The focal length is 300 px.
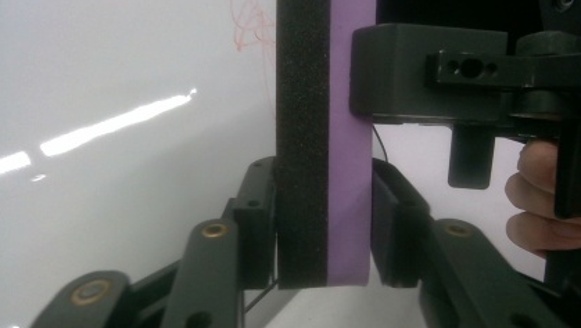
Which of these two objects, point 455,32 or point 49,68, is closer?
point 455,32

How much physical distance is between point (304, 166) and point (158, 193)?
0.126 metres

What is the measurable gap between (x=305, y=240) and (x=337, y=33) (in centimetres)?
5.6

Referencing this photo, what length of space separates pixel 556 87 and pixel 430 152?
1.084ft

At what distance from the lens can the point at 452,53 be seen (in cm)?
7.7

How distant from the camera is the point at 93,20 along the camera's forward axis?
0.175 m

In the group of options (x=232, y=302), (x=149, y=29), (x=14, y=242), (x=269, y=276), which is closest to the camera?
(x=232, y=302)

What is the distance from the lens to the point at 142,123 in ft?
0.586

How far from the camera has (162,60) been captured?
194 millimetres

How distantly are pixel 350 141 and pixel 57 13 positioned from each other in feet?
0.605

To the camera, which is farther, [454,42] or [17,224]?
[17,224]

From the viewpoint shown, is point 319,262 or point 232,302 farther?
point 319,262

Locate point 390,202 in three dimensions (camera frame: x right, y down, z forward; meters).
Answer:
(0.024, 0.009, 0.072)

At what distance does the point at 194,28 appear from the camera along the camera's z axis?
21.3cm

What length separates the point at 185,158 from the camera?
0.620 ft

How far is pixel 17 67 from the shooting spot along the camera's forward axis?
0.490ft

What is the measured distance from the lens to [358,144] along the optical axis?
80mm

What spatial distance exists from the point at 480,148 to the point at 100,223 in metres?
0.201

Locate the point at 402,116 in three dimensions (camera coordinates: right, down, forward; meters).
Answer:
(0.032, -0.014, 0.086)

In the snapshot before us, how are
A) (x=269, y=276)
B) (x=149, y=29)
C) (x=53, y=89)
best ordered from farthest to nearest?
(x=149, y=29)
(x=53, y=89)
(x=269, y=276)

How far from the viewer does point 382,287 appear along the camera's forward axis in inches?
9.26

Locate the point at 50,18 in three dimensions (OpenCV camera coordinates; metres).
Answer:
(-0.130, -0.079, 0.162)

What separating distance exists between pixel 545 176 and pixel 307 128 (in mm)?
117
